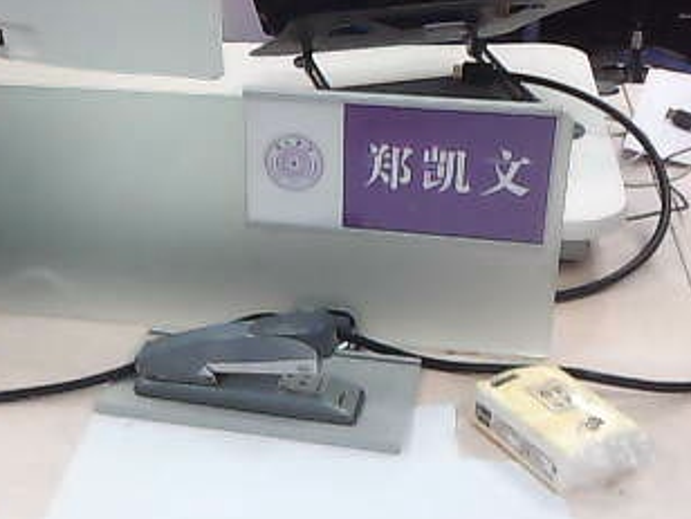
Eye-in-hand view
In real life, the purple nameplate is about 117 mm long.
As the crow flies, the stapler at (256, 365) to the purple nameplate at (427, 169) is 150 mm.
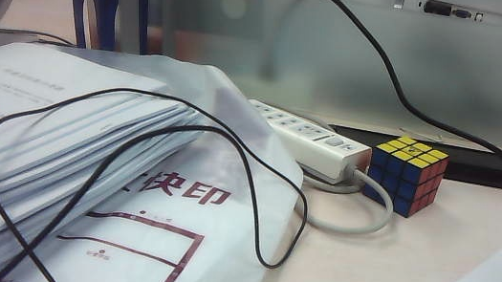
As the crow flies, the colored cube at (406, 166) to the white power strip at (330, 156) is 78 mm.
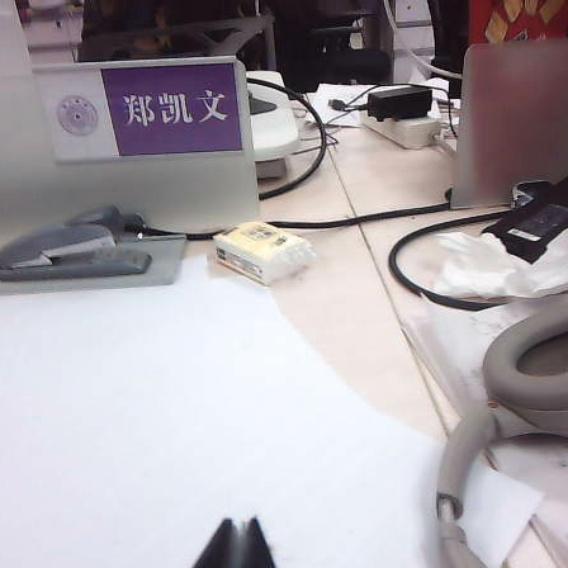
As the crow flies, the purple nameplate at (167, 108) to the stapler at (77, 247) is 154 mm.
